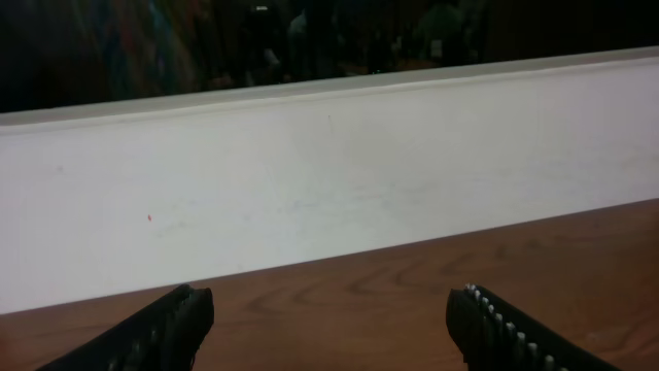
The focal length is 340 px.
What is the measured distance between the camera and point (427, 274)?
68.7 centimetres

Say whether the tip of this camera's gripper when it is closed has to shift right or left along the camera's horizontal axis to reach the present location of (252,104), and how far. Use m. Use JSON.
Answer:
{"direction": "left", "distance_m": 0.134}

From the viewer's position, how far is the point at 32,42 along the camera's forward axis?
507 mm

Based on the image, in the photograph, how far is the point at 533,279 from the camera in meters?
0.66

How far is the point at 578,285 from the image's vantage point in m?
0.64

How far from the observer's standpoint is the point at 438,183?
716mm

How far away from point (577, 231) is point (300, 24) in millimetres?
769

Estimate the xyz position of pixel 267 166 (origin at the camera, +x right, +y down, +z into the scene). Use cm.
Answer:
(-12.1, -3.6, 62.2)

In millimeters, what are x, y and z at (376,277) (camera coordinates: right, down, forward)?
(90, 189, 687)

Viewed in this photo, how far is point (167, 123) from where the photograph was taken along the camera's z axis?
55.4cm

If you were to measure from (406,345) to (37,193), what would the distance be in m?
0.67

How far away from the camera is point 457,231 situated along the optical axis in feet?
2.59

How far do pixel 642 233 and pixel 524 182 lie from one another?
0.29 metres

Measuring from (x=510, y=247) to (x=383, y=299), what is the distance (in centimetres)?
32.7

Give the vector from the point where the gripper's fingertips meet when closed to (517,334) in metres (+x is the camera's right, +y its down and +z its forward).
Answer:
(0.039, -0.003, -0.027)

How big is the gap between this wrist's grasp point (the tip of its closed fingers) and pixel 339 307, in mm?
565

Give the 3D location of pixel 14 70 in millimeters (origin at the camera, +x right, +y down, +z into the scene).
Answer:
(-496, -179, 517)

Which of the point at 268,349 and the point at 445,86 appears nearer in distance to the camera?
the point at 268,349

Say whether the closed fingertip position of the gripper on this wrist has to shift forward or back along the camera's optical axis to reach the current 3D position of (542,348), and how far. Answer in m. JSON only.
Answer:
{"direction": "back", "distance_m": 0.034}

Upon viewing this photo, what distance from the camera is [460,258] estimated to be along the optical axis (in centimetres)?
72.5

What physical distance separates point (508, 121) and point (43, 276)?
964mm

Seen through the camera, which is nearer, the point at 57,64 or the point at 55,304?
the point at 57,64

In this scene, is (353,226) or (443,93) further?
(353,226)

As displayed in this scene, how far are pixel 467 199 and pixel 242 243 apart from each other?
50.2 centimetres

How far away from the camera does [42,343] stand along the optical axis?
1.940 feet
